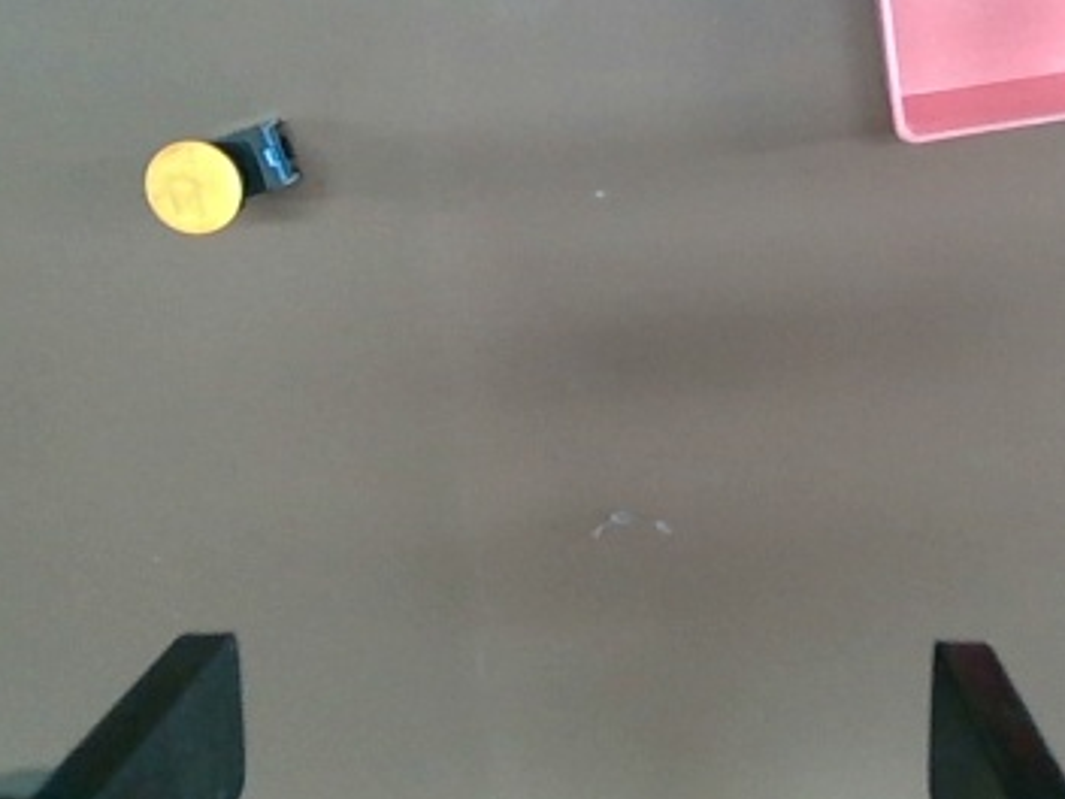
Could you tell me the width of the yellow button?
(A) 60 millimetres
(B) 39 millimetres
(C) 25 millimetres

B

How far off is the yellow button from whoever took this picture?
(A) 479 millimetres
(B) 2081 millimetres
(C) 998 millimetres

A

